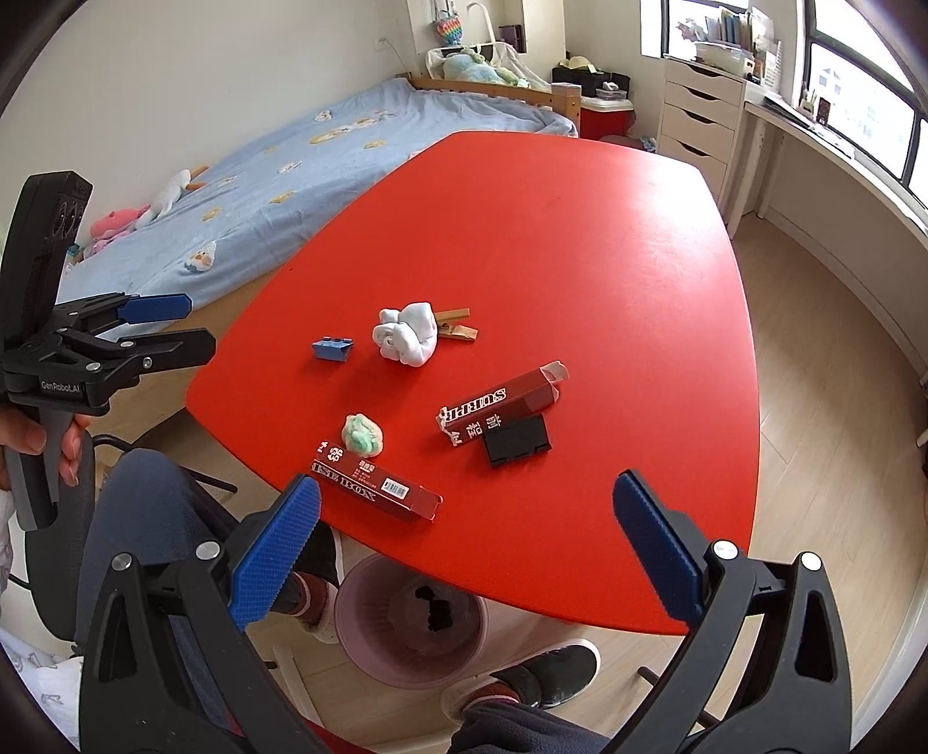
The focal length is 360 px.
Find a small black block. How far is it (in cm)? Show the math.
Location: (517, 441)
Edge pixels: (487, 450), (546, 431)
Apparent span = √((546 - 487)² + (450 - 431)²) = 62 px
Real span ≈ 4.0 cm
Distance from the camera = focal length · real span / apparent span = 360 · 4.0 / 62 = 23.2 cm
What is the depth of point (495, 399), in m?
0.24
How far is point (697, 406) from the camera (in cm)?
23.0
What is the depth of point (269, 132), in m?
1.21
